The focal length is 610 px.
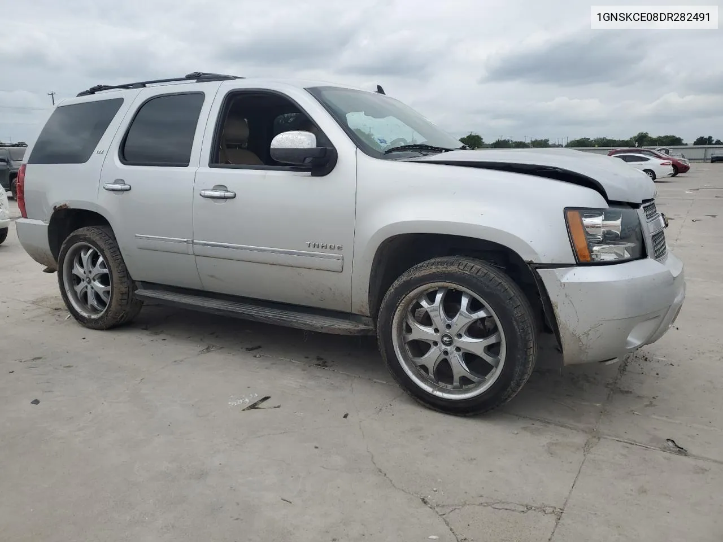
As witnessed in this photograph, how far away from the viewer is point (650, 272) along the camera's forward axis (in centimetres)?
297

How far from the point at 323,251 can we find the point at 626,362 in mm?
2139

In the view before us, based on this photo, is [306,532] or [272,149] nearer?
[306,532]

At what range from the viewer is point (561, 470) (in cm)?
271

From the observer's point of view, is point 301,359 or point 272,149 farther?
point 301,359

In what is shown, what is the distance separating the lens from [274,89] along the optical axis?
3.87m

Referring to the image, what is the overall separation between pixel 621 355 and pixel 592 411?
1.37 feet

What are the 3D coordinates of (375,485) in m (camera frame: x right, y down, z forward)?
(0.06, 0.92, 2.60)

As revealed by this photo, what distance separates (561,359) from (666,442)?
44.5 inches

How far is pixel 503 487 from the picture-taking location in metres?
2.58

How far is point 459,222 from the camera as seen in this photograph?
3064 mm

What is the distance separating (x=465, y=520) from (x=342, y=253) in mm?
1627

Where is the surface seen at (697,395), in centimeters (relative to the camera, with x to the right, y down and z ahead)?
(192, 71, 348)

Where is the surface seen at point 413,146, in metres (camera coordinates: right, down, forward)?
(0.33, -0.78, 3.81)

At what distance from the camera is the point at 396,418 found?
3.25m

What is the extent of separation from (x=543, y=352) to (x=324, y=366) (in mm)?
1516

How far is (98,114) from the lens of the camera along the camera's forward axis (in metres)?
4.75

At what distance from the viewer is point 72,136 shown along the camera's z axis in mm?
4844

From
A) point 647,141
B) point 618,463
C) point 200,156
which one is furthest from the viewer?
point 647,141

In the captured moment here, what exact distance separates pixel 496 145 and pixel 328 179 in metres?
7.19

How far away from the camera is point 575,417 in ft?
10.6

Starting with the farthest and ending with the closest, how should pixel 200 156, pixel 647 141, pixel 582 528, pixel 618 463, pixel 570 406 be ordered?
1. pixel 647 141
2. pixel 200 156
3. pixel 570 406
4. pixel 618 463
5. pixel 582 528
